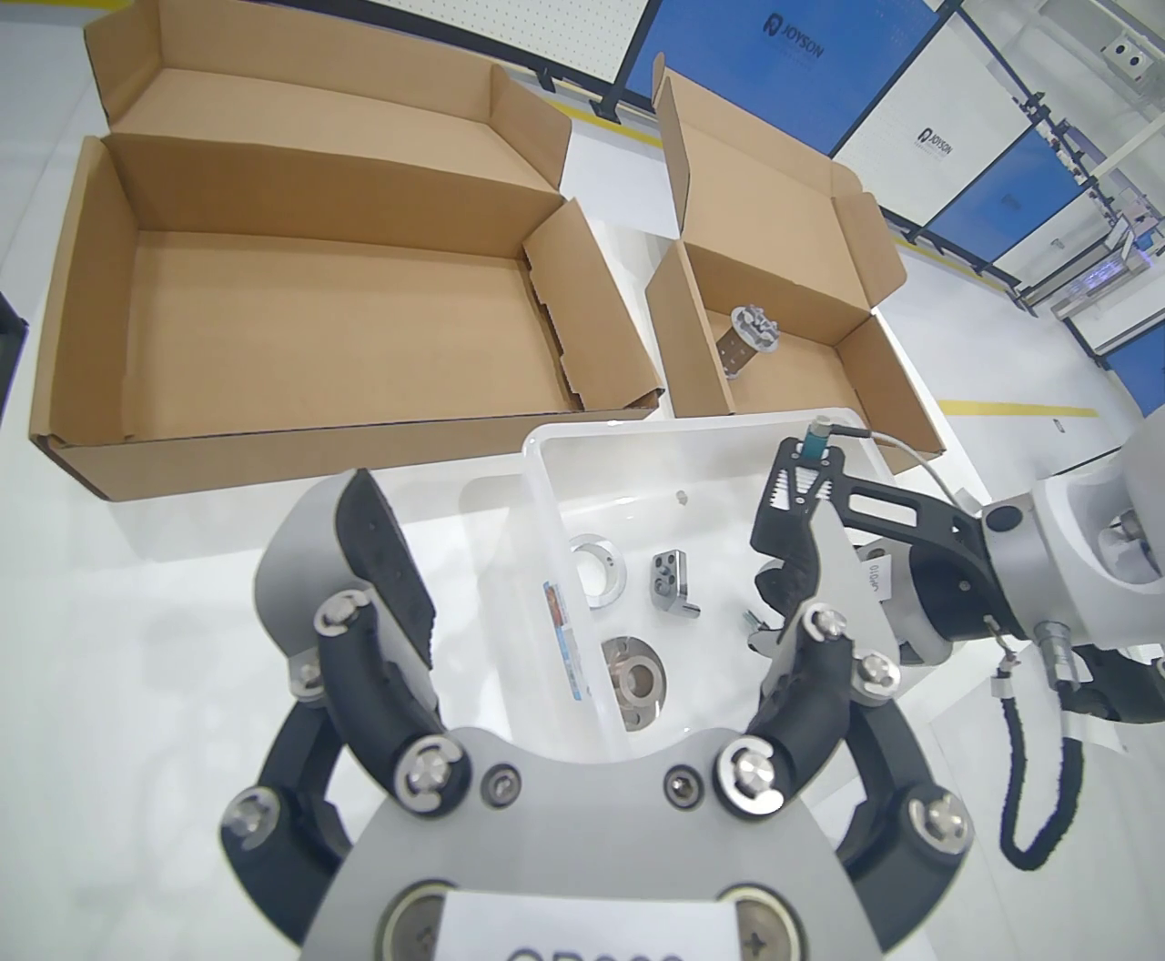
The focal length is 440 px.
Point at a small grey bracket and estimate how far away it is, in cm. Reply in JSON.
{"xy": [669, 569], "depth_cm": 31.4}
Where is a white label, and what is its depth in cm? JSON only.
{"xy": [479, 925], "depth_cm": 4.6}
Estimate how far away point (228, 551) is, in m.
0.230
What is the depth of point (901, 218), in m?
3.065
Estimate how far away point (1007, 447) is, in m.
2.219
